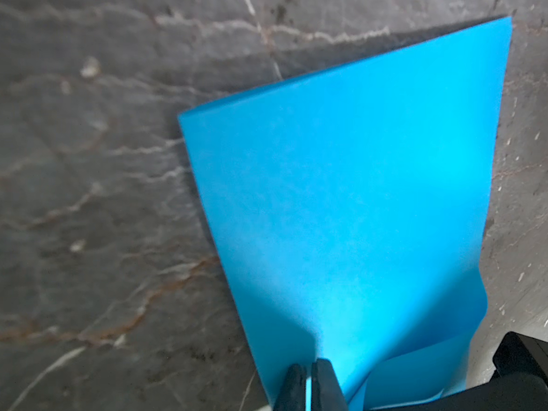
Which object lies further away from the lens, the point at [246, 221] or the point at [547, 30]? point at [547, 30]
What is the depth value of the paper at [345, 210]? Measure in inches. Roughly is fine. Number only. 3
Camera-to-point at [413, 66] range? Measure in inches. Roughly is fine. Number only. 3
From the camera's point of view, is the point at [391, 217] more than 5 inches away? no
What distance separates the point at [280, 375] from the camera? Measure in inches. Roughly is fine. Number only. 4
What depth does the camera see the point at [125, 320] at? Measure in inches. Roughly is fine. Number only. 3
